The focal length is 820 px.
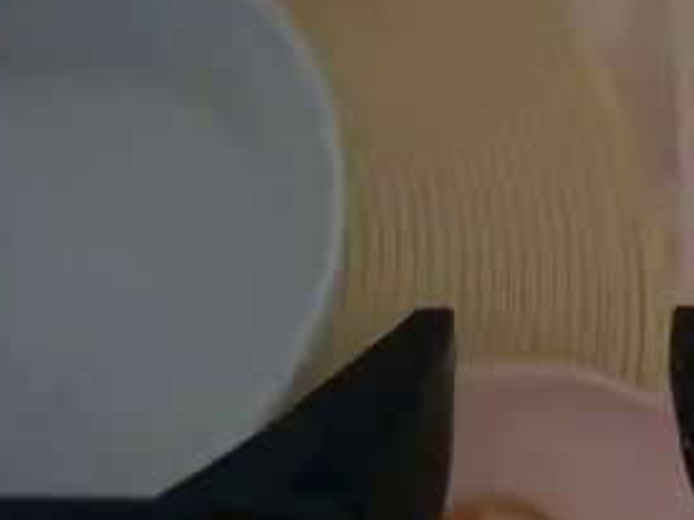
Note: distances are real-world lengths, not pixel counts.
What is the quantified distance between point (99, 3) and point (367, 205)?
0.097m

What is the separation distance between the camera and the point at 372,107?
0.277 m

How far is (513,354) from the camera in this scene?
25.4 cm

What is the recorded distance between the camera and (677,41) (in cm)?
28.1

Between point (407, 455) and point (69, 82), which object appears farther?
point (69, 82)

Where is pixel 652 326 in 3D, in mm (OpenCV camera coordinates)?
(99, 22, 255)

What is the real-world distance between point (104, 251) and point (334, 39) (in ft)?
0.333

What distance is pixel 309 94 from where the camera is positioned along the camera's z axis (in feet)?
0.691

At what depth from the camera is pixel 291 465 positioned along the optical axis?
0.067m

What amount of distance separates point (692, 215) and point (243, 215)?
149mm

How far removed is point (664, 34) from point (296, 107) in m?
0.150

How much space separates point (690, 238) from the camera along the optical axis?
26.3 cm

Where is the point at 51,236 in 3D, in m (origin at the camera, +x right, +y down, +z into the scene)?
(-0.087, -0.008, 0.267)

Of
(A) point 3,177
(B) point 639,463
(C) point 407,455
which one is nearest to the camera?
(C) point 407,455

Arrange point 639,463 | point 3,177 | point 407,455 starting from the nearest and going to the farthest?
point 407,455 < point 639,463 < point 3,177

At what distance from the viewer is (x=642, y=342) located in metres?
0.254

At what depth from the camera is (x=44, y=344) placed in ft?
0.848

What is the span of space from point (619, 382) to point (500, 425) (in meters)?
0.040

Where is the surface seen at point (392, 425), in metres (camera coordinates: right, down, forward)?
(0.004, 0.014, 0.072)

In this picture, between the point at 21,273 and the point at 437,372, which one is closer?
the point at 437,372

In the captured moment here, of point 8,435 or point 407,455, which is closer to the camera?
point 407,455

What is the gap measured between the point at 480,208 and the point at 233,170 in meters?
0.080

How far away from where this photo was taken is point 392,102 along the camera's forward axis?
10.91 inches
